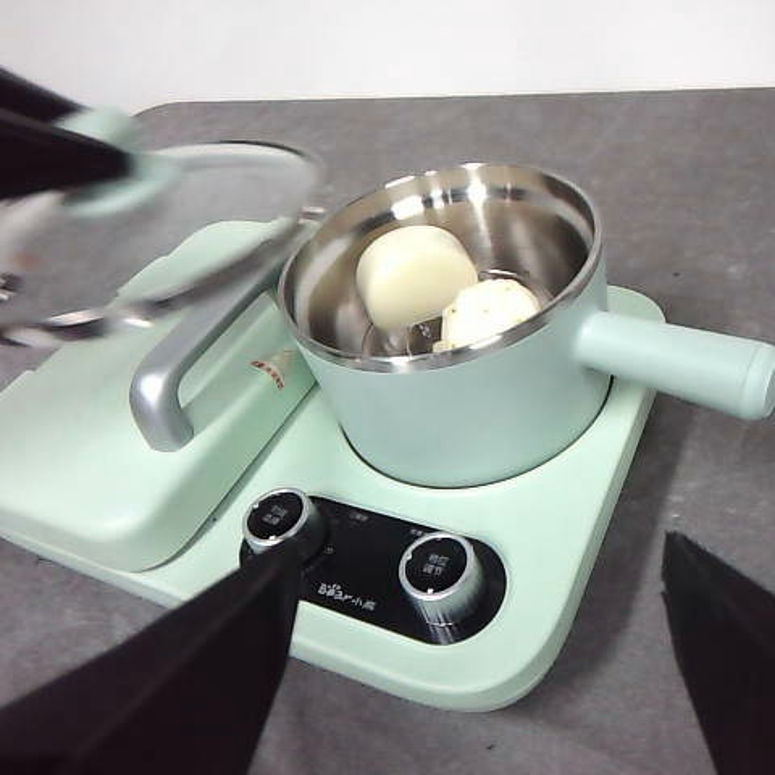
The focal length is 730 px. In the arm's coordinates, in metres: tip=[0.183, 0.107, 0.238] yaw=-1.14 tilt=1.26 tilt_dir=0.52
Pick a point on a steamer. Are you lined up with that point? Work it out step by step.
Steamer: pixel (465, 406)
Going straight down, the gripper lands: below the image
Offset right in the image ≈ -0.034 m
Offset up in the image ≈ 0.156 m
Image right, in the arm's axes = (cos(yaw), sin(yaw)) = (cos(-1.14), sin(-1.14)) = (0.418, -0.909)
Image up, in the arm's axes = (-sin(yaw), cos(yaw)) = (0.909, 0.418)
Move = offset right * image right + offset up * image up = -0.034 * (0.418, -0.909) + 0.156 * (0.909, 0.418) = (0.128, 0.096) m
Goal = tip + move = (0.183, 0.107) + (0.128, 0.096) = (0.311, 0.203) m
Distance to move = sqrt(0.128^2 + 0.096^2) = 0.160 m
Lined up (within 0.02 m)? 0.160 >= 0.02, so no
